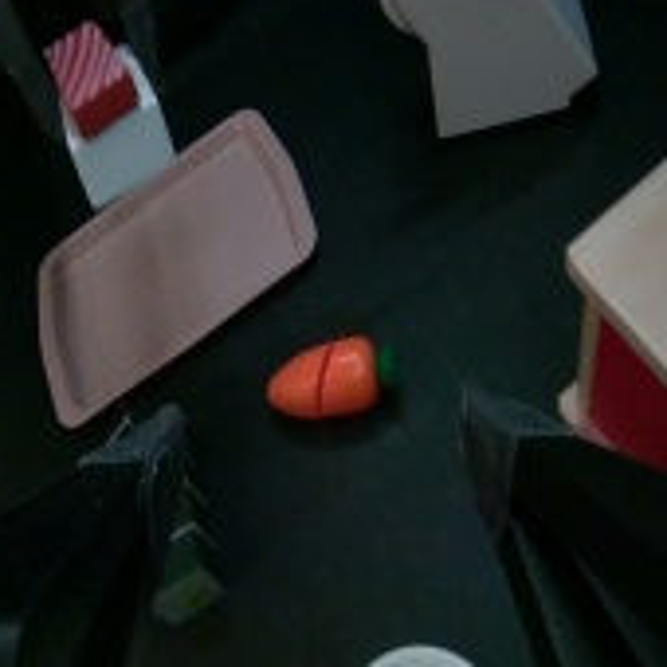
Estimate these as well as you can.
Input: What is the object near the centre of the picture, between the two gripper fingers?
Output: A toy carrot
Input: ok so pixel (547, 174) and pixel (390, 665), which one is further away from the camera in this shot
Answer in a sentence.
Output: Pixel (547, 174) is further away.
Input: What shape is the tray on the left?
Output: The tray is a rectangle with rounded, angled corners.
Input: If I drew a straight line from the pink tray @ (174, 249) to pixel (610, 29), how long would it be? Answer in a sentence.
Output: It's about 358 millimetres.
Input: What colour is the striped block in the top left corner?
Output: The striped block is red and pinkish white.
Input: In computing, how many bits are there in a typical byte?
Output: Eight bits
